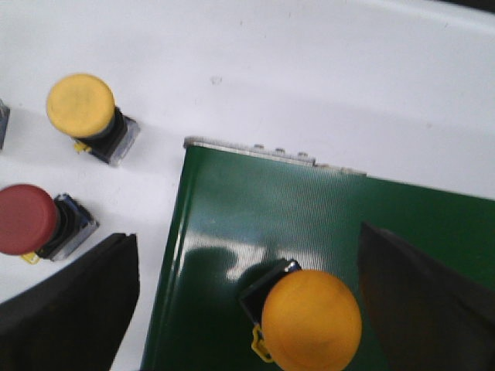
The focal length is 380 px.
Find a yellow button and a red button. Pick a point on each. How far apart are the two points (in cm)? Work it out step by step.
Yellow button: at (80, 102), depth ≈ 22.2 cm
Red button: at (28, 209), depth ≈ 20.7 cm
Gap in the image plane ≈ 6.4 cm
Depth gap = 22.2 - 20.7 = 1.5 cm
Total distance = √(gap in the image plane² + depth gap²) = √(6.4² + 1.5²) = 6.6 cm
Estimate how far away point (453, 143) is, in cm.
31.8
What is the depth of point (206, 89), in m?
0.311
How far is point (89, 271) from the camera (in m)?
0.085
